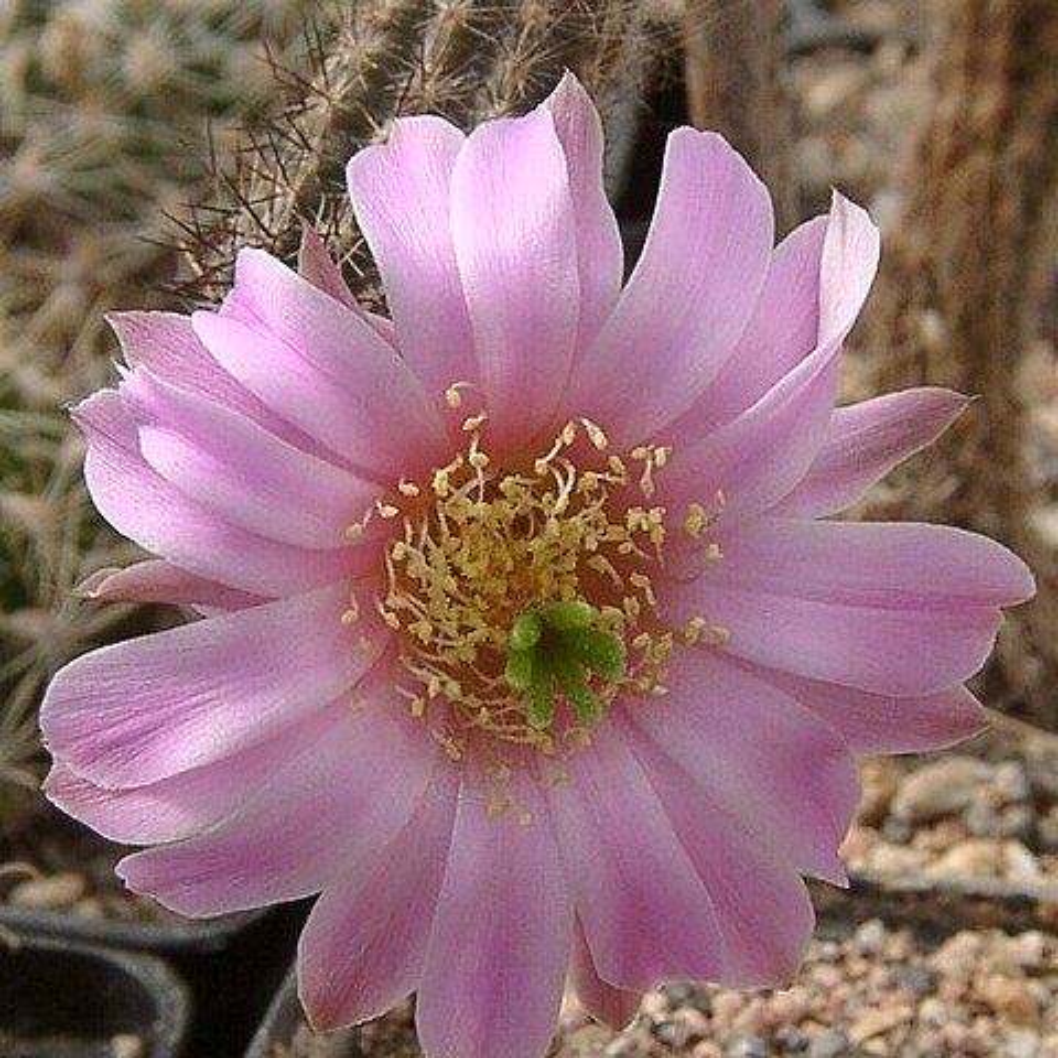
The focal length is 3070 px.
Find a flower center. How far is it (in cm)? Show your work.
Pixel: (532, 589)
Opposite edges: (448, 752), (602, 435)
Span in pixels = √((602 − 448)² + (752 − 435)²) = 352 px
Real span ≈ 2.4 cm
Depth = focal length × real span / span in pixels = 3070 × 2.4 / 352 = 20.9 cm
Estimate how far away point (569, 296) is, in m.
0.196
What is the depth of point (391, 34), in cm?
22.3
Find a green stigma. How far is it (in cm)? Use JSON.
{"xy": [560, 657], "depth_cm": 19.8}
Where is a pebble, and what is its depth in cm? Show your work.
Pixel: (942, 787)
Opposite edges: (893, 812), (990, 765)
Span in pixels = √((990 − 893)² + (812 − 765)²) = 108 px
Real span ≈ 1.1 cm
Depth = focal length × real span / span in pixels = 3070 × 1.1 / 108 = 31.3 cm
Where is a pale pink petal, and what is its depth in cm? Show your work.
Pixel: (856, 602)
Opposite edges: (666, 594), (1023, 598)
Span in pixels = √((1023 − 666)² + (598 − 594)²) = 357 px
Real span ≈ 2.3 cm
Depth = focal length × real span / span in pixels = 3070 × 2.3 / 357 = 19.8 cm
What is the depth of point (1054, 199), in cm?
29.9
